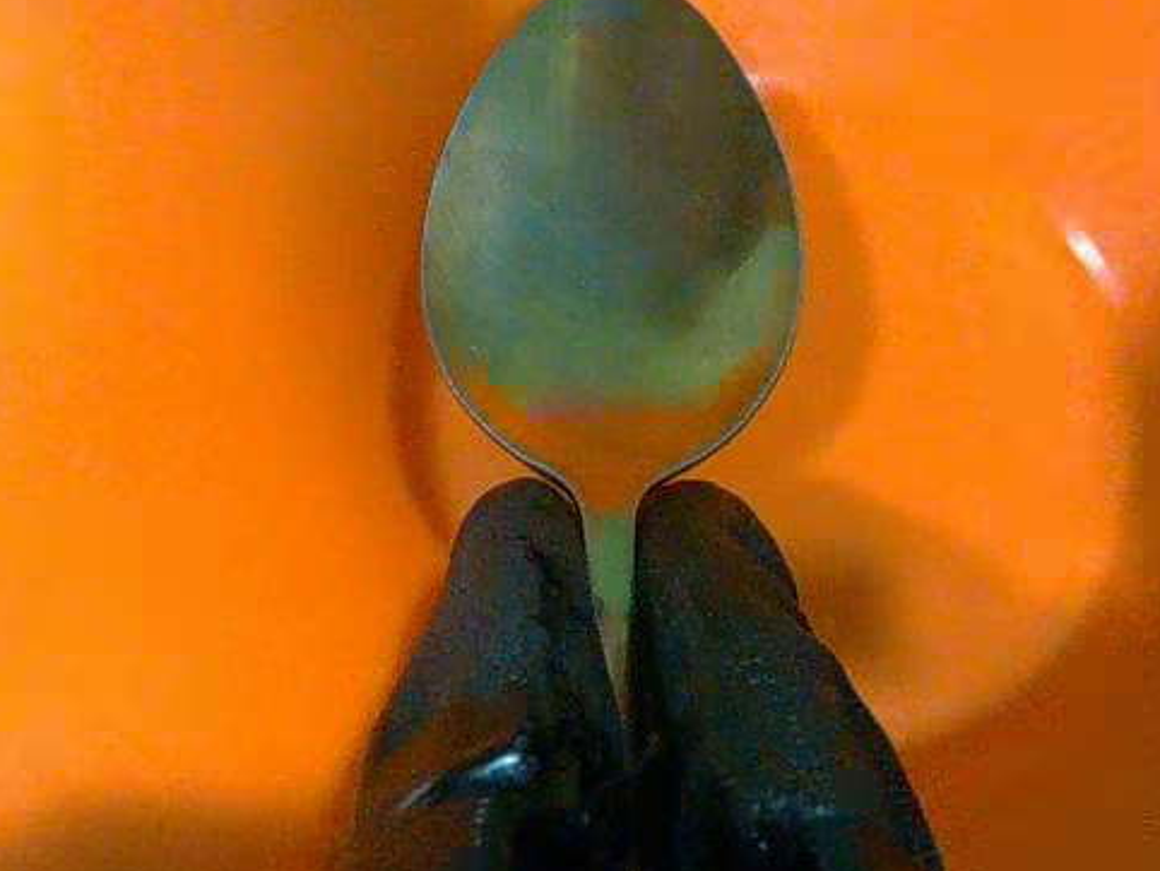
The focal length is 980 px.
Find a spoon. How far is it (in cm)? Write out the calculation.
Location: (610, 280)
Edges: (423, 267), (756, 406)
Size in pixels = √((756 − 423)² + (406 − 267)²) = 361 px
True size ≈ 4.1 cm
Depth = focal length × true size / size in pixels = 980 × 4.1 / 361 = 11.1 cm
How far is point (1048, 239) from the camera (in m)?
0.133
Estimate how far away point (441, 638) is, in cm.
7.1
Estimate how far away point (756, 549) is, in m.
0.082
